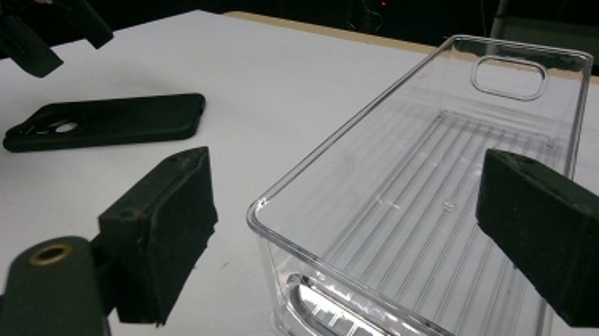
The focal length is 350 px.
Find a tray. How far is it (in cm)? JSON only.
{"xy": [352, 121], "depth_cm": 18.3}
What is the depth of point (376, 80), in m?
0.40
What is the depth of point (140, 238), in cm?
6.1
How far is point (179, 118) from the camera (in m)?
0.32
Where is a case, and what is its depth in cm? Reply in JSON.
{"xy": [109, 129], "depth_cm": 30.8}
